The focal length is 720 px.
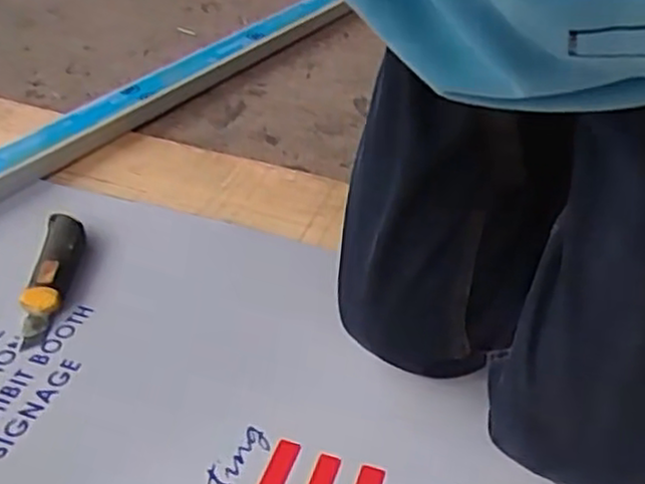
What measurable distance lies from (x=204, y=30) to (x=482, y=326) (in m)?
0.78

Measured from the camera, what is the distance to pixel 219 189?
777mm

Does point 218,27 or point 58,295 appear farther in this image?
point 218,27

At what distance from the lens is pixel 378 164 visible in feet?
1.65

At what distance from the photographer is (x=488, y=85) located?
30.1cm

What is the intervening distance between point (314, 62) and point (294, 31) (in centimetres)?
8.5

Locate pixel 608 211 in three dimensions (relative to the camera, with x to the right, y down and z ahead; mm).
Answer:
(169, -18, 425)

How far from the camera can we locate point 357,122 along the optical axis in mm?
903

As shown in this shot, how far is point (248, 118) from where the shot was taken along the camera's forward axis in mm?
918

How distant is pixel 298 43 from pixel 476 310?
0.67m

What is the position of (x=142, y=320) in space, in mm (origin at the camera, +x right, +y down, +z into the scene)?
(-156, 68, 630)

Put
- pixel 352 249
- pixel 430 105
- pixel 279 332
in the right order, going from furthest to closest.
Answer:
pixel 279 332
pixel 352 249
pixel 430 105

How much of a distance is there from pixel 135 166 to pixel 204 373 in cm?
27.7

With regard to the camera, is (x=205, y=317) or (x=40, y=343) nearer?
(x=40, y=343)

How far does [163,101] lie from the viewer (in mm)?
896

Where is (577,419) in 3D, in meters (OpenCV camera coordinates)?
(0.148, 0.103, 0.419)

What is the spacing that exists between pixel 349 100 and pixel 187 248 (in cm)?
36.5

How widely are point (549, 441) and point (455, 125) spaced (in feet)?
0.67

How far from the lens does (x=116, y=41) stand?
1.07 m

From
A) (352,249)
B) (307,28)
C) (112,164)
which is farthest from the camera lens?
(307,28)

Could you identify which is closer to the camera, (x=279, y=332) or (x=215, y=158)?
(x=279, y=332)

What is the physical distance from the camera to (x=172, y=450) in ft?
1.99

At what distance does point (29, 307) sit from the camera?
0.59m
